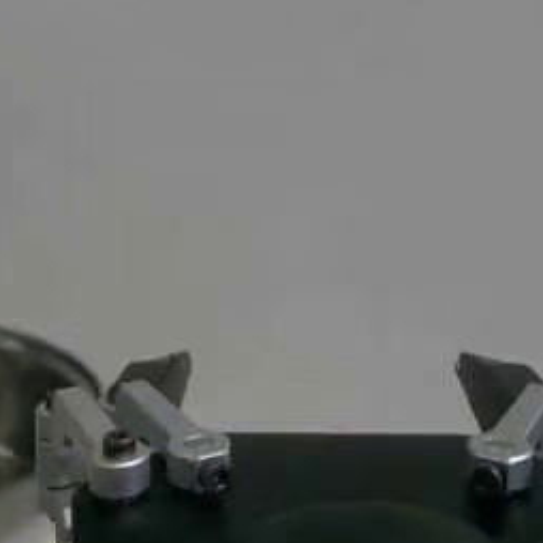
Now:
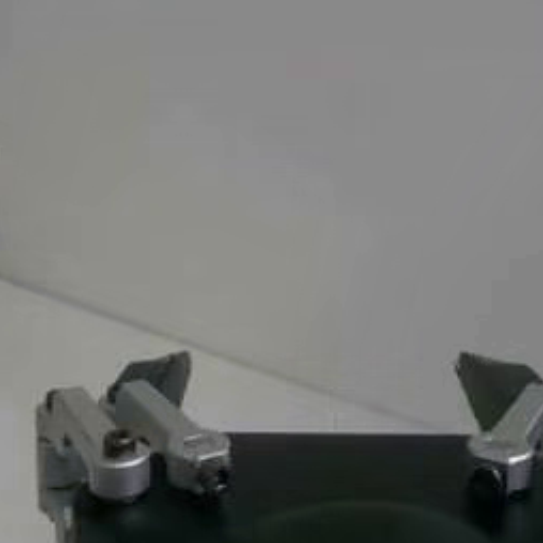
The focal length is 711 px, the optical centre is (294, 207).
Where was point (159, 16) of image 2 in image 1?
[300, 296]
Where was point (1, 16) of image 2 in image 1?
[141, 299]
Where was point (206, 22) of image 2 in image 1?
[350, 301]
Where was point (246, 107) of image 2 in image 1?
[400, 390]
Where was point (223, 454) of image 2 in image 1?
on the gripper
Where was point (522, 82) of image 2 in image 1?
out of view
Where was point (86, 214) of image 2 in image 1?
hidden
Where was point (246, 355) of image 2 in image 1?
out of view
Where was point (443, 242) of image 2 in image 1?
out of view
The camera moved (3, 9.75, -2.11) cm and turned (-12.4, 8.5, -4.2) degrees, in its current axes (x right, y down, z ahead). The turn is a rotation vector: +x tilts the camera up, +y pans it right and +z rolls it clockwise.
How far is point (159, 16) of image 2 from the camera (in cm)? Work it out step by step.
Same point in image 1: (300, 296)
Lens distortion: small
Corrected for the turn = (300, 296) rotated by (12.4, -8.5, 4.2) degrees = (193, 138)
Shift in y = 138 − 16 = 122 px
Pixels from centre = 138 − 207 = -69 px
Depth = (focal length × move down − pixels from centre × move ahead) ÷ shift = (711 × 9.75 − (-69) × (-2.11)) ÷ 122 = (6932.25 − 145.59) ÷ 122 = 6786.66 ÷ 122 = 55.6 cm
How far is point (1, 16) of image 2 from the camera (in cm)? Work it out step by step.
Same point in image 1: (141, 299)
Lens distortion: small
Corrected for the turn = (141, 299) rotated by (12.4, -8.5, 4.2) degrees = (26, 129)
Shift in y = 129 − 16 = 113 px
Pixels from centre = 129 − 207 = -78 px
Depth = (focal length × move down − pixels from centre × move ahead) ÷ shift = (711 × 9.75 − (-78) × (-2.11)) ÷ 113 = (6932.25 − 164.58) ÷ 113 = 6767.67 ÷ 113 = 59.9 cm
